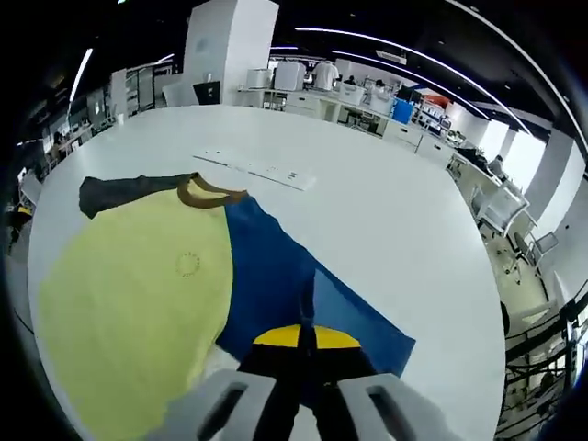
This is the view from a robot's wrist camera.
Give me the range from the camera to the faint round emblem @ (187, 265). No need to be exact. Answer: ~19 cm
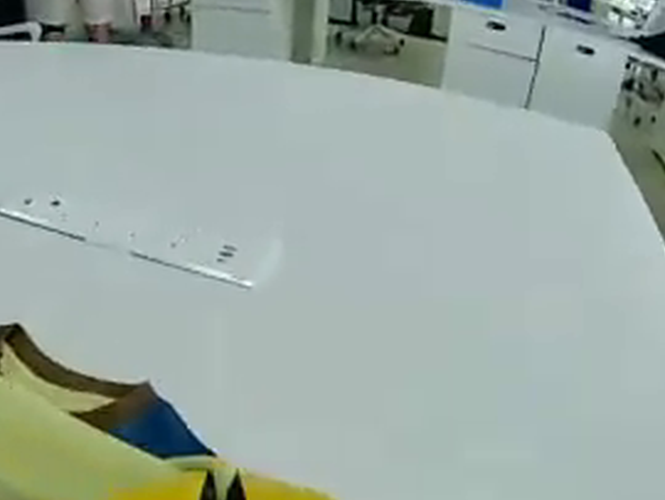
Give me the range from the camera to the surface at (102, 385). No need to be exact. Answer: ~32 cm
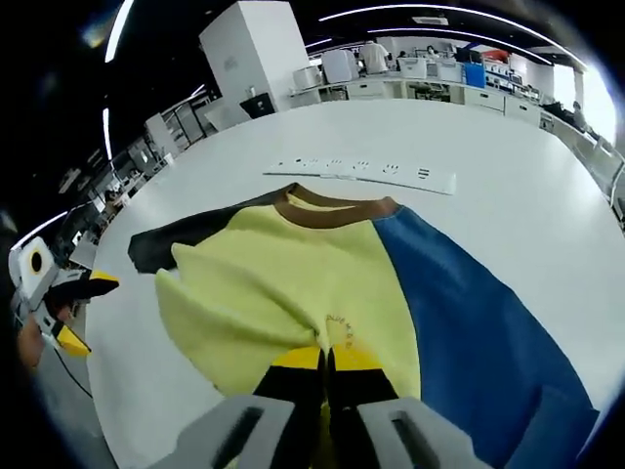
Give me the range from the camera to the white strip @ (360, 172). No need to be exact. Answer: ~25 cm
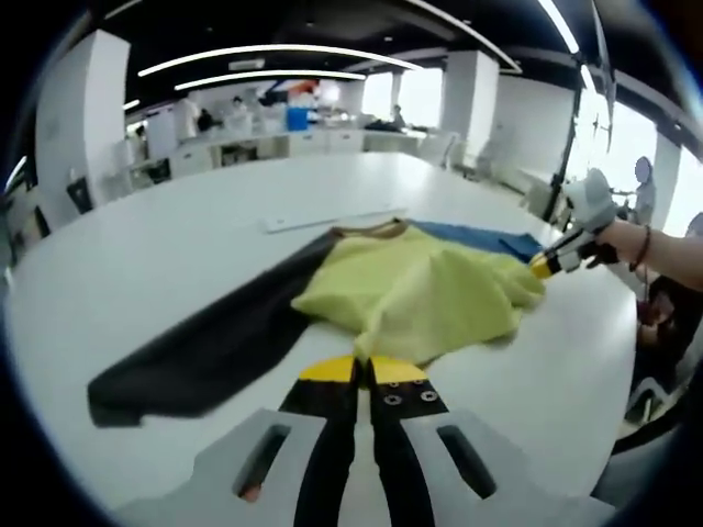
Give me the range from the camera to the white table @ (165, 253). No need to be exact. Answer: ~29 cm
